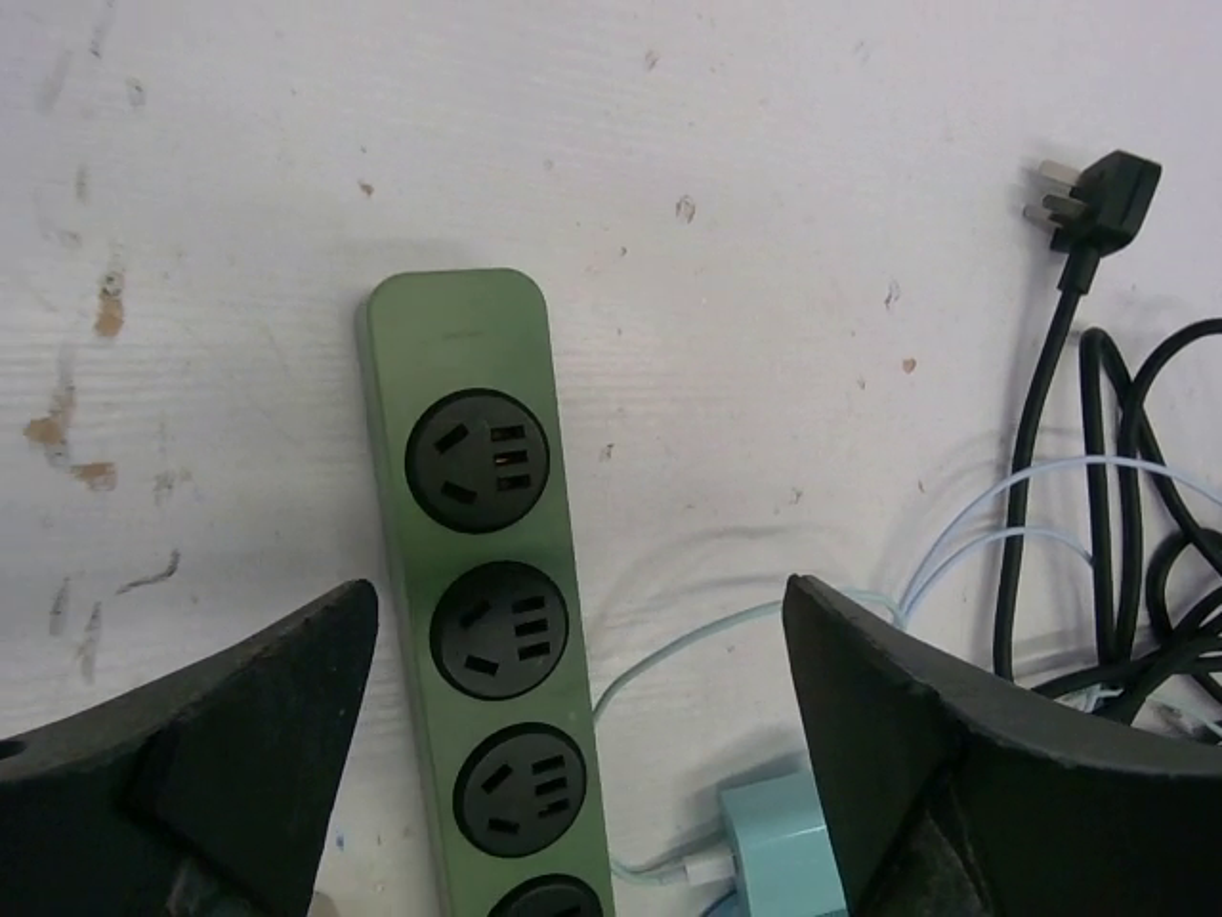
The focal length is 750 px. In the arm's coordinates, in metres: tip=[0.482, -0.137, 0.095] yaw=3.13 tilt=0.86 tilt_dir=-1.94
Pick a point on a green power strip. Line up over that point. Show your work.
Green power strip: at (480, 574)
Where the gripper would land: (517, 548)
Offset right in the image ≈ -0.011 m
Offset up in the image ≈ -0.006 m
Image right, in the arm's axes = (cos(yaw), sin(yaw)) = (cos(3.13), sin(3.13)) = (-1.000, 0.012)
Image up, in the arm's axes = (-sin(yaw), cos(yaw)) = (-0.012, -1.000)
Move = offset right × image right + offset up × image up = -0.011 × (-1.000, 0.012) + (-0.006) × (-0.012, -1.000) = (0.011, 0.006) m
Target = tip + move = (0.482, -0.137) + (0.011, 0.006) = (0.493, -0.131) m
Distance to move = √(0.011² + 0.006²) = 0.013 m
Lined up before the move (within 0.02 m)? 0.013 < 0.02, so yes
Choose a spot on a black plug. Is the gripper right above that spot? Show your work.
Black plug: at (1096, 191)
Where the gripper would land: (517, 548)
Offset right in the image ≈ 0.231 m
Offset up in the image ≈ 0.123 m
Image right, in the arm's axes = (cos(yaw), sin(yaw)) = (cos(3.13), sin(3.13)) = (-1.000, 0.012)
Image up, in the arm's axes = (-sin(yaw), cos(yaw)) = (-0.012, -1.000)
Move = offset right × image right + offset up × image up = 0.231 × (-1.000, 0.012) + 0.123 × (-0.012, -1.000) = (-0.232, -0.120) m
Target = tip + move = (0.482, -0.137) + (-0.232, -0.120) = (0.250, -0.257) m
Distance to move = √((-0.232)² + (-0.120)²) = 0.261 m
Lined up (within 0.02 m)? 0.261 ≥ 0.02, so no
